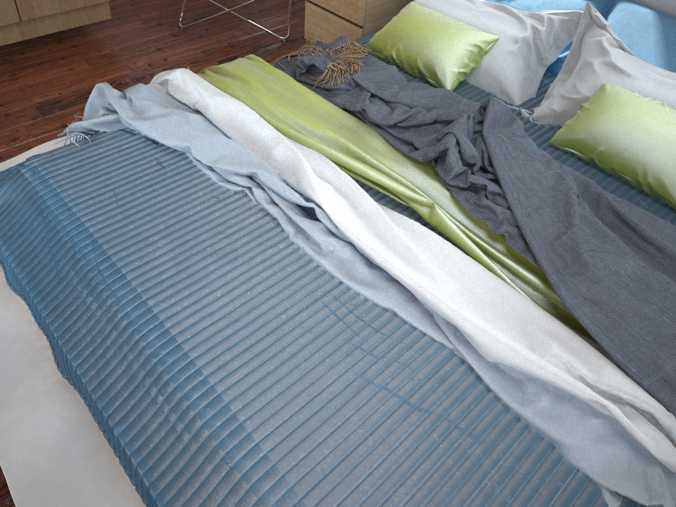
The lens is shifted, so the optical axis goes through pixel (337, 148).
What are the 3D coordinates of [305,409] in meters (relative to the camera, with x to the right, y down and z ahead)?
(-0.07, 0.54, 1.19)

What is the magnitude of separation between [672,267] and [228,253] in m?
1.12

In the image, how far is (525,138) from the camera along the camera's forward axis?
1.80 m

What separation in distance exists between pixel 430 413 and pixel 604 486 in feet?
1.11

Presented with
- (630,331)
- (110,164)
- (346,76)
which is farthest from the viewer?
(346,76)

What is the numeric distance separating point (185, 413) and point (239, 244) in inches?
18.3

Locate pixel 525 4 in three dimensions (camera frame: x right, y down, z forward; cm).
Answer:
(80, -62, 247)

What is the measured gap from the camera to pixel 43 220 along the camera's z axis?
161 centimetres

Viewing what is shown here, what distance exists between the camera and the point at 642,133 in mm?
1796

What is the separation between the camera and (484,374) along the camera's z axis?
125 cm

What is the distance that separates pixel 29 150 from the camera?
2272 mm

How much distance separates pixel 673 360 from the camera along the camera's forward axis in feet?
3.89

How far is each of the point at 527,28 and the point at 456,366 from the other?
4.72 feet

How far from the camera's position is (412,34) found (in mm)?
2321

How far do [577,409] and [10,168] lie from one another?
1693 millimetres

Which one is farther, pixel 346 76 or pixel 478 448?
pixel 346 76

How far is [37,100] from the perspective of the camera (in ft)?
8.50

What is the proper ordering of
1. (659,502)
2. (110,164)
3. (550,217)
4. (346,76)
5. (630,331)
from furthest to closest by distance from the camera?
(346,76) → (110,164) → (550,217) → (630,331) → (659,502)

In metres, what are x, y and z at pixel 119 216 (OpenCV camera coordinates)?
(-0.61, 0.19, 1.61)

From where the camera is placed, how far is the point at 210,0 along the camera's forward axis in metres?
3.05

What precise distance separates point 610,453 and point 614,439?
0.03 meters

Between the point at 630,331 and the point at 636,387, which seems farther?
the point at 630,331

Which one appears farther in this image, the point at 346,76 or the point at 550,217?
the point at 346,76
